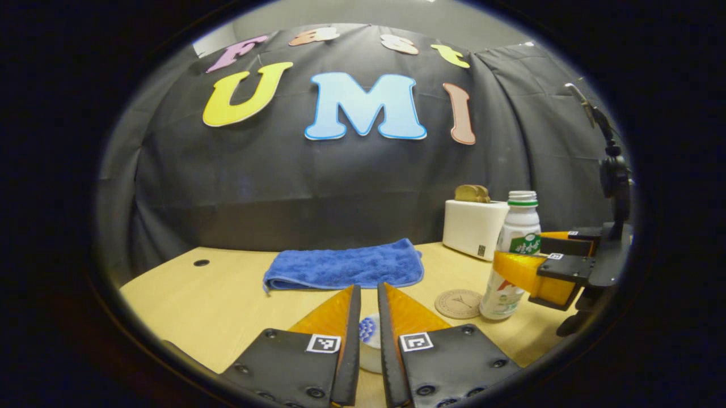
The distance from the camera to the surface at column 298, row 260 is 14.7 inches.
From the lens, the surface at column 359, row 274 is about 13.2 inches away.
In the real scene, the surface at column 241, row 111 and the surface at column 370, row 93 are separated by 16.5 inches, point to point.
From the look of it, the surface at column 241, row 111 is 15.5 inches from the camera.
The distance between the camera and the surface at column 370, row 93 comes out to 18.8 inches.
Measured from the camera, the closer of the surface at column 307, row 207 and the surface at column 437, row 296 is the surface at column 437, row 296.
